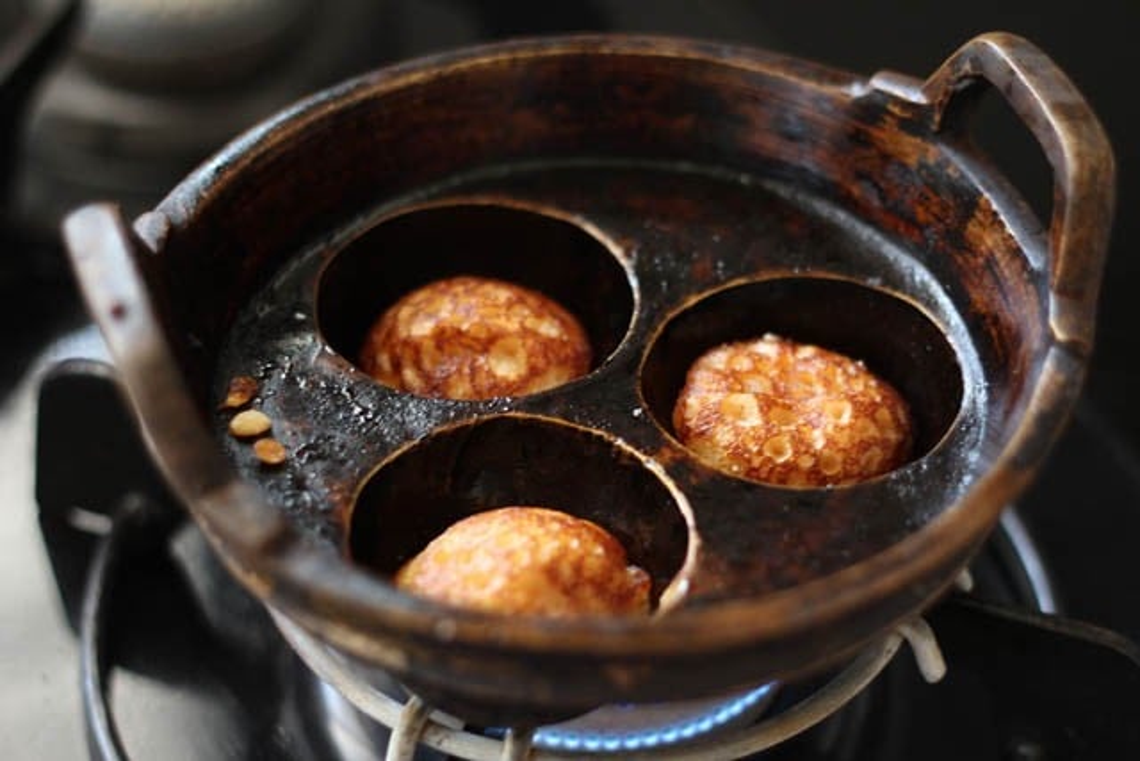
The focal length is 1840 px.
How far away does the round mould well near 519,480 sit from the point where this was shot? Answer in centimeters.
The round mould well near 519,480 sits about 33.7 centimeters away.
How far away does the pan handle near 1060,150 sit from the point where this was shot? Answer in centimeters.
The pan handle near 1060,150 sits about 29.9 centimeters away.
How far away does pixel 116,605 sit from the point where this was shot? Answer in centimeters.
Pixel 116,605 sits about 38.6 centimeters away.
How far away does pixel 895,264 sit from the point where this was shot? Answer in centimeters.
Pixel 895,264 sits about 36.0 centimeters away.
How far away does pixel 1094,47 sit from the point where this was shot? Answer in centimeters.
Pixel 1094,47 sits about 45.3 centimeters away.
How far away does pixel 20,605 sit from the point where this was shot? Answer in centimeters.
Pixel 20,605 sits about 39.4 centimeters away.
